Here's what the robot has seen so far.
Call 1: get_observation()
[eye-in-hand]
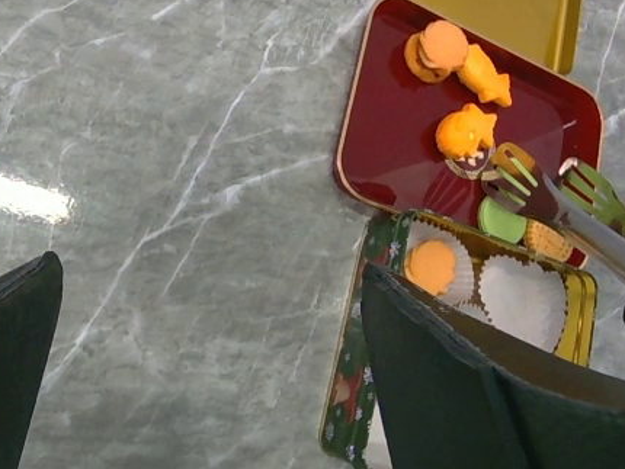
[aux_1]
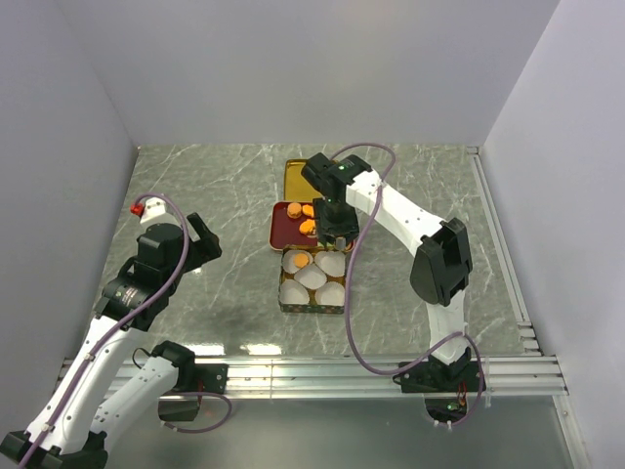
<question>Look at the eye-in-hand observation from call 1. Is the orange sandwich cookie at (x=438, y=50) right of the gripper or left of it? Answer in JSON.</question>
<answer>{"answer": "right"}</answer>
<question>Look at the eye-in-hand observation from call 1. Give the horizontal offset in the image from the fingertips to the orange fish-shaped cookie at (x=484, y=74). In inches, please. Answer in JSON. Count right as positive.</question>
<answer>{"right_in": 8.0}</answer>
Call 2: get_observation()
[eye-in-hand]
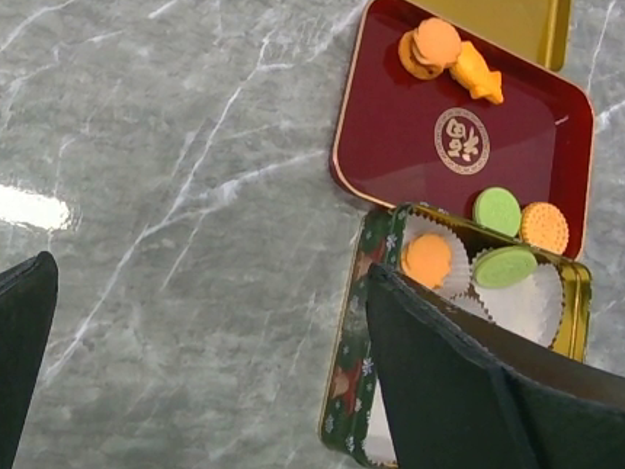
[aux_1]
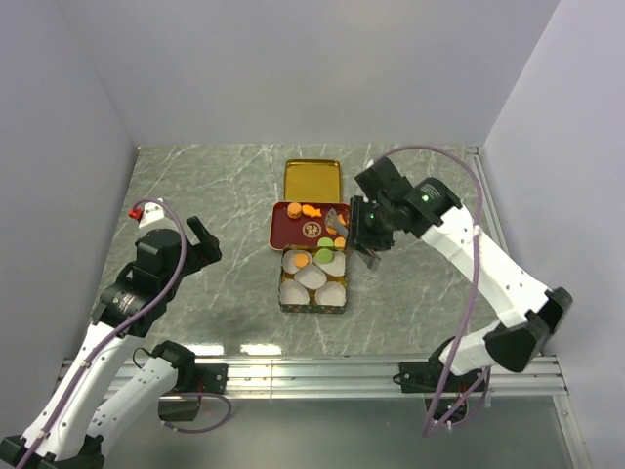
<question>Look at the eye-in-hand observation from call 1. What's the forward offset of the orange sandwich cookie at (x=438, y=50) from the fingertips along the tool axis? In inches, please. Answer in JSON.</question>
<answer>{"answer_in": 11.2}</answer>
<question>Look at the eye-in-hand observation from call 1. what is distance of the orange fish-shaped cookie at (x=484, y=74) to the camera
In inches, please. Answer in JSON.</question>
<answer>{"answer_in": 17.7}</answer>
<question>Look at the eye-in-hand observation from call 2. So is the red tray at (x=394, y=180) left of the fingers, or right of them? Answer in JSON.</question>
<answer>{"answer": "right"}</answer>
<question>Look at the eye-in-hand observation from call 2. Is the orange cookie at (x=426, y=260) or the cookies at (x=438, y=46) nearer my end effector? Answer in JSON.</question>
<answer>{"answer": "orange cookie"}</answer>
